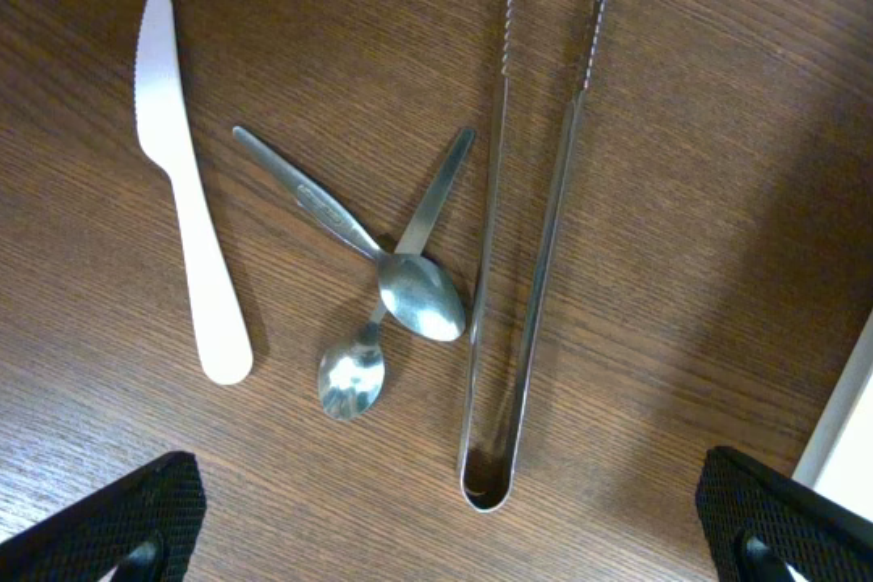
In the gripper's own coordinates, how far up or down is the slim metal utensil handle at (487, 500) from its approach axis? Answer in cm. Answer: Go 11.1 centimeters down.
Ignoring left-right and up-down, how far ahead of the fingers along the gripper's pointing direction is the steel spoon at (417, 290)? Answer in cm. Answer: The steel spoon at (417, 290): 12.7 centimeters.
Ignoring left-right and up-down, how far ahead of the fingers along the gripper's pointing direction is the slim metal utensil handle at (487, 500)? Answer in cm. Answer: The slim metal utensil handle at (487, 500): 9.5 centimeters.
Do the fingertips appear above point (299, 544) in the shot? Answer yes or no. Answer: Yes.
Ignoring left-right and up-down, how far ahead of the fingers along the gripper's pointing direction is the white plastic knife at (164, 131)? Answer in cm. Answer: The white plastic knife at (164, 131): 16.3 centimeters.
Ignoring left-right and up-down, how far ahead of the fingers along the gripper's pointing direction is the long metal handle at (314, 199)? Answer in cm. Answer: The long metal handle at (314, 199): 15.3 centimeters.
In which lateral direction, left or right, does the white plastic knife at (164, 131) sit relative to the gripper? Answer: My answer: left.
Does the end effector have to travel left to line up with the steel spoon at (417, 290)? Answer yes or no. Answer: Yes.
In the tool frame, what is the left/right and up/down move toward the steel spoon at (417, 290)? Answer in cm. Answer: Move 1.4 centimeters left and 2.4 centimeters down.
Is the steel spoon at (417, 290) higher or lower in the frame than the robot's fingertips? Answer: In the frame, the steel spoon at (417, 290) appears higher than the robot's fingertips.
